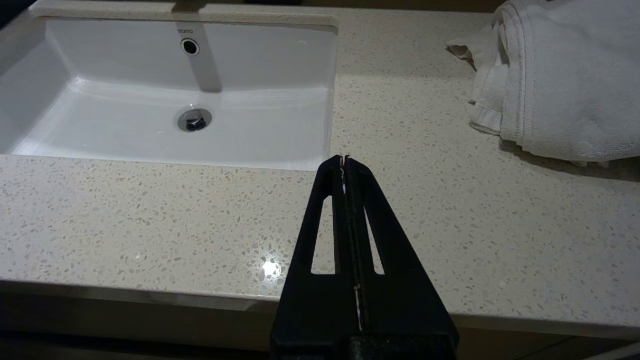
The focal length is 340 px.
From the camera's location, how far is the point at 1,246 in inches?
11.02

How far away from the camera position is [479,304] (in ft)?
0.823

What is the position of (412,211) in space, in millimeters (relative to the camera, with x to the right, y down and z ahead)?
(80, 28, 299)

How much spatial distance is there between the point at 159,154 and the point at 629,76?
0.578m

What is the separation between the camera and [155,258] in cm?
27.1

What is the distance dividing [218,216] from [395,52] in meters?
0.310

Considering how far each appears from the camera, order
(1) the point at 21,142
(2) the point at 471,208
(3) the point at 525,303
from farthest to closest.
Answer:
(1) the point at 21,142 → (2) the point at 471,208 → (3) the point at 525,303

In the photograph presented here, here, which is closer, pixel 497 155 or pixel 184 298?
pixel 184 298

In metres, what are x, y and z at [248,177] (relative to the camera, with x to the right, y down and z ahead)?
(-0.067, -0.002, 0.322)

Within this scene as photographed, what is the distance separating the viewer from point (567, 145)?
30.9 centimetres

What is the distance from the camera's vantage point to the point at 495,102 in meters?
0.345

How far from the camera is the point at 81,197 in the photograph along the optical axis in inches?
12.25

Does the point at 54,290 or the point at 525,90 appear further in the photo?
the point at 525,90

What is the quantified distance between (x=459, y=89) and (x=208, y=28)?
388 mm

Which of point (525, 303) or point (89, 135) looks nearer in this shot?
point (525, 303)

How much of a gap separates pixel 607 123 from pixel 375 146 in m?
0.204

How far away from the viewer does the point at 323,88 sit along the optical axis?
58.7 centimetres

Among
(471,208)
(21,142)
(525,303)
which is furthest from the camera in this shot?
(21,142)

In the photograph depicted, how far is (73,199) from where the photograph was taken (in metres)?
0.310

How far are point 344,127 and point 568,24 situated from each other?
242 mm

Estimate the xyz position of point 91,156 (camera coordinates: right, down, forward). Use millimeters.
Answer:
(-355, -36, 523)

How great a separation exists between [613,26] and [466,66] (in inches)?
5.47

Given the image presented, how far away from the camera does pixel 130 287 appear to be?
0.257m
